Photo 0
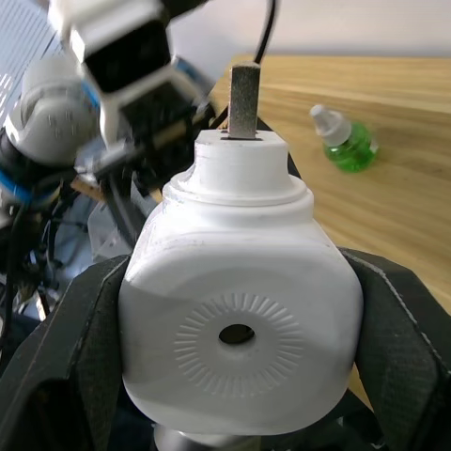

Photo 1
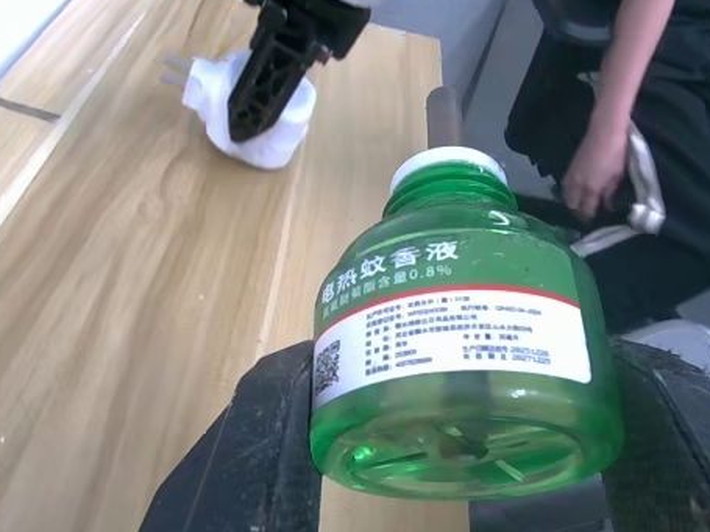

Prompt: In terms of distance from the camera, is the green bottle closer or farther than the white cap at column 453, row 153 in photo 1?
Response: closer

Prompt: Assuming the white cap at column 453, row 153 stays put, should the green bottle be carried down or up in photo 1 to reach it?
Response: up

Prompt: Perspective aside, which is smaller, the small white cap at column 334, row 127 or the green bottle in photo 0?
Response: small white cap

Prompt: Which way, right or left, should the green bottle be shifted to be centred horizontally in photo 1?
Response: left

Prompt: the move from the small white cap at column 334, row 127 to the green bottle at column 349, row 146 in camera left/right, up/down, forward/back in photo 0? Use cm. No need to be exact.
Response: right by 2, down by 1, forward by 1

